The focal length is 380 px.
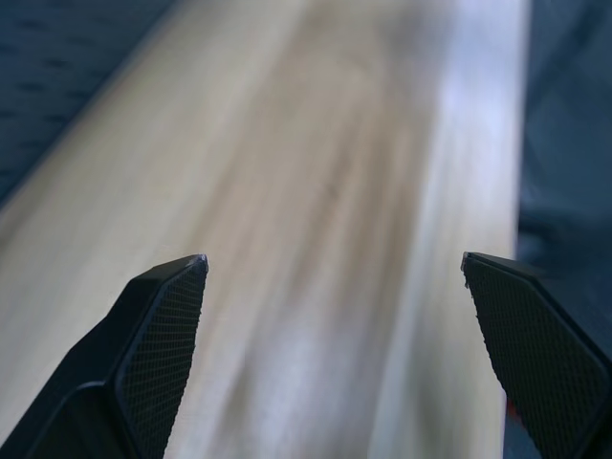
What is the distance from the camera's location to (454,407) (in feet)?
0.540

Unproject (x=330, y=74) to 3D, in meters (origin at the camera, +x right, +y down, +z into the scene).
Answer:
(0.018, -0.115, 0.274)

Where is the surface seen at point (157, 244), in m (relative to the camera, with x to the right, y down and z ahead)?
(-0.080, 0.007, 0.203)

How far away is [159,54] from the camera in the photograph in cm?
28.0

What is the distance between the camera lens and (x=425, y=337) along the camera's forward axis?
0.589ft

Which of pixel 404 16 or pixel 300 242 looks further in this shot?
pixel 404 16

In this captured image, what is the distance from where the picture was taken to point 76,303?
18.7 centimetres

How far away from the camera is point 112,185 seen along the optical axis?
0.221 metres

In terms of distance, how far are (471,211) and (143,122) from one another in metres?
0.213

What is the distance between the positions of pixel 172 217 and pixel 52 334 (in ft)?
0.266

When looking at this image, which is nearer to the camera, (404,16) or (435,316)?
(435,316)

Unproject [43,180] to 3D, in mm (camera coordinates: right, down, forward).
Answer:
(-158, -31, 223)

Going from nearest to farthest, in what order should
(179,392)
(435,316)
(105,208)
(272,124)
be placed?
(179,392), (435,316), (105,208), (272,124)

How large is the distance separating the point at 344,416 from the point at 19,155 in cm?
22.7

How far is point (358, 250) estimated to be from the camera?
202 millimetres

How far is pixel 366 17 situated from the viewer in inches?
12.23

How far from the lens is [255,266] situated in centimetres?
19.5

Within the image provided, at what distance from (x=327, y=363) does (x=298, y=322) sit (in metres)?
0.023

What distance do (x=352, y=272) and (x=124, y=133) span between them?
0.170m

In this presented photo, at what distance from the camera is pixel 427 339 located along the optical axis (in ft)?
0.586

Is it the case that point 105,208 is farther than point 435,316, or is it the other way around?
point 105,208

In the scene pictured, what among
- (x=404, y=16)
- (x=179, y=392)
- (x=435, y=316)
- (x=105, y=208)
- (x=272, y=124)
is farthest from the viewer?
(x=404, y=16)

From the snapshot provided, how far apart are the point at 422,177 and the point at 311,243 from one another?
0.082 metres
